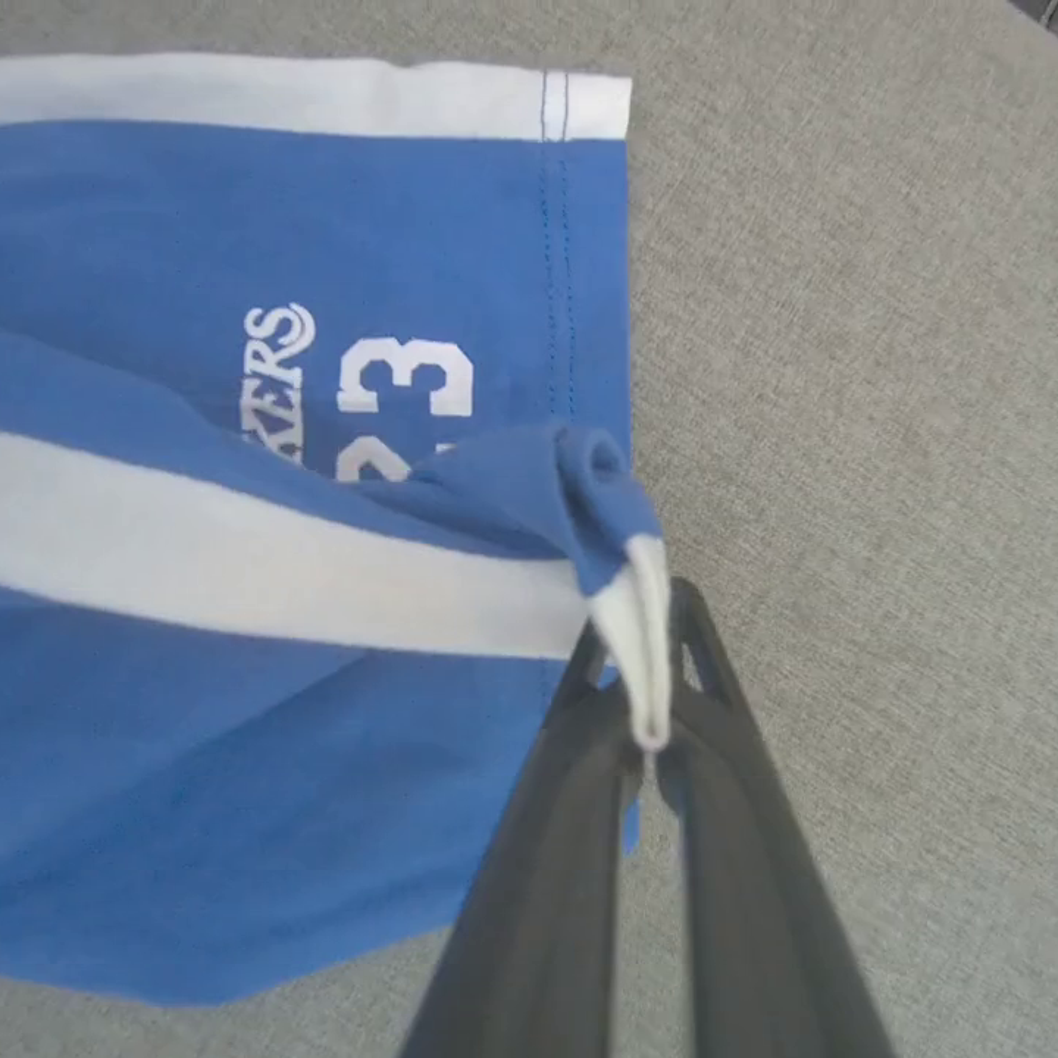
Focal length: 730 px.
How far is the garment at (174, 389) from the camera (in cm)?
16.4
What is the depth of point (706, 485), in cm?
17.7
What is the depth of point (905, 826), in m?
0.179
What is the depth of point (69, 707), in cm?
13.5
